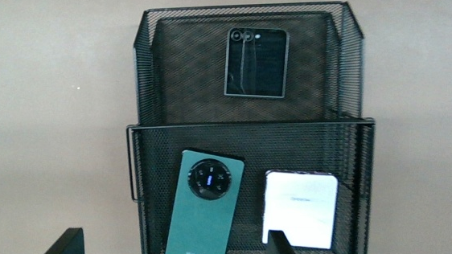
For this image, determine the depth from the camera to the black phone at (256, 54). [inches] 14.7 inches
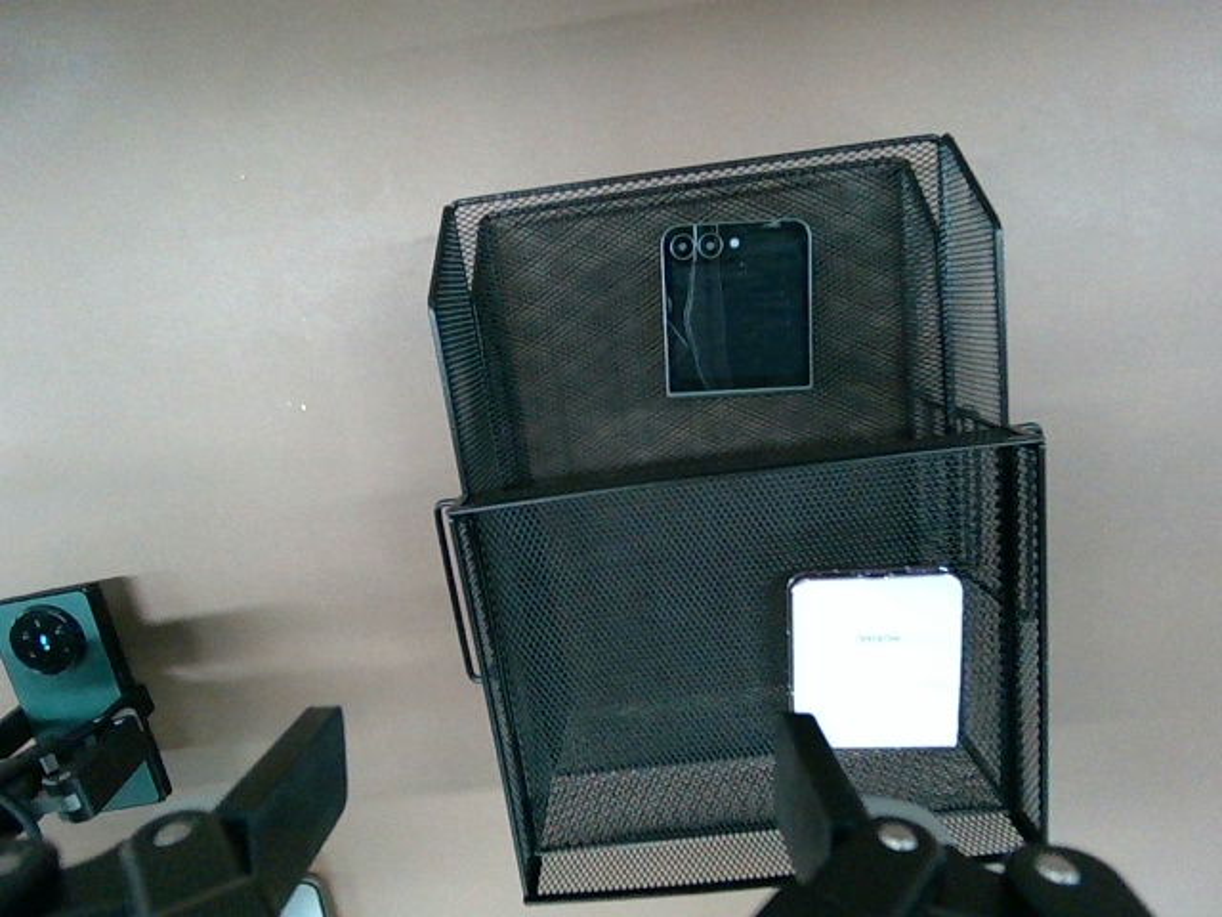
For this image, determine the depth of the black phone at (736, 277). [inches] 13.9 inches
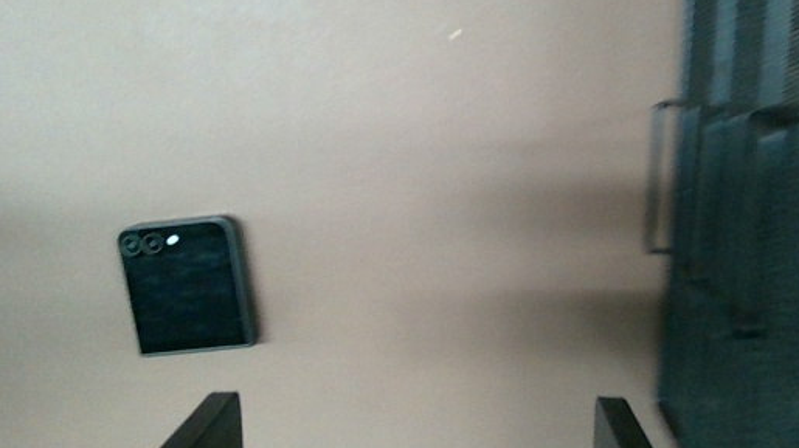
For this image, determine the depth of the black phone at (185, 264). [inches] 14.6 inches
